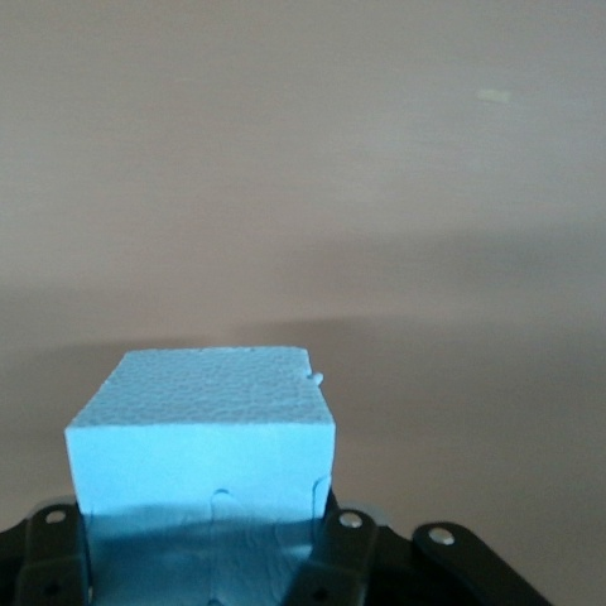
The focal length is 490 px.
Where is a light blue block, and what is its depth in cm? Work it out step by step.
Location: (201, 448)
Edge pixels: (72, 476), (330, 476)
Size in the image = 330 - 72 = 258 px
Real size ≈ 6.1 cm
Distance = focal length · real size / size in the image = 490 · 6.1 / 258 = 11.6 cm
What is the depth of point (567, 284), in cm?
25.9
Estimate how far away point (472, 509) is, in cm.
27.7
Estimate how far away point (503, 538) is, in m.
0.281
